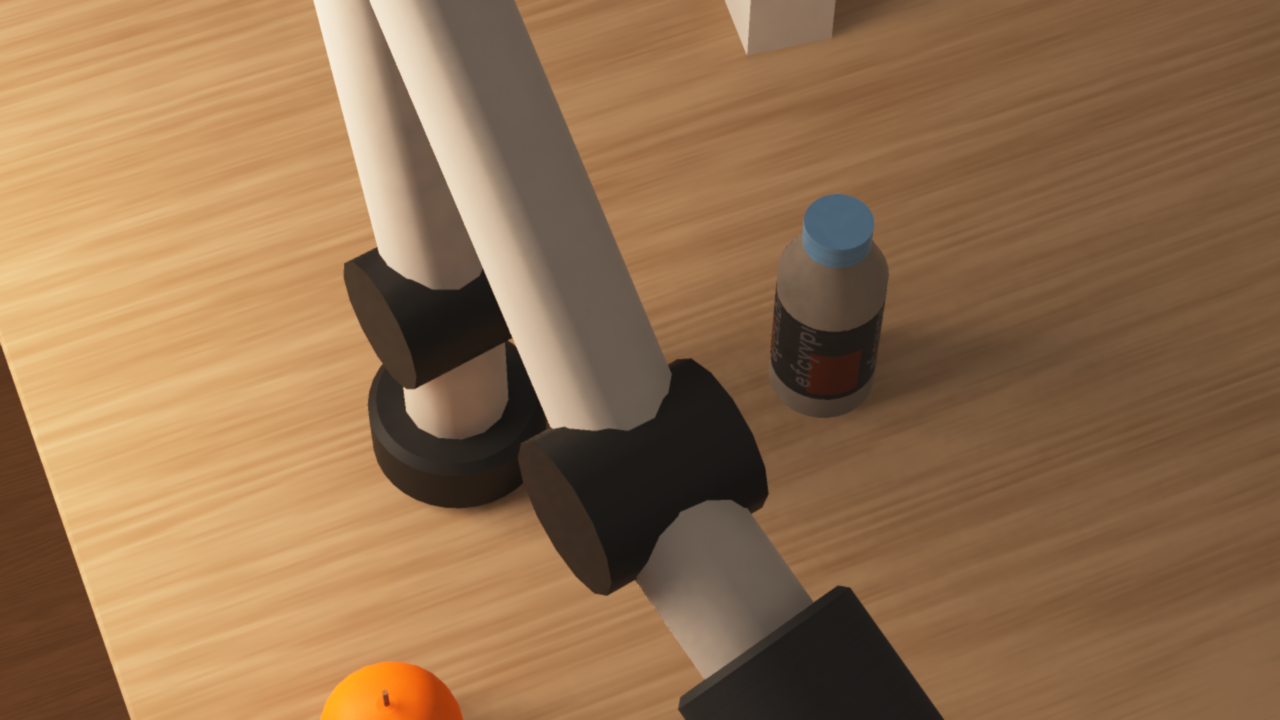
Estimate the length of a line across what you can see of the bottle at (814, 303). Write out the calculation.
Real size: about 4.7 cm
Opposite edges: (775, 298), (882, 313)
Size in the image = sqrt((882 - 775)^2 + (313 - 298)^2) = 108 px
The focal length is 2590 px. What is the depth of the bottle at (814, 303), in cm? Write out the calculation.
Distance = focal length * real size / size in the image = 2590 * 4.7 / 108 = 112.7 cm
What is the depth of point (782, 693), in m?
0.855
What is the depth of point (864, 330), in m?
1.133
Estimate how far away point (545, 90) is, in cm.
88.2
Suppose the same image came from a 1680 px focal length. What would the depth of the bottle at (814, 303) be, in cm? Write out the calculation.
Distance = focal length * real size / size in the image = 1680 * 4.7 / 108 = 73.1 cm
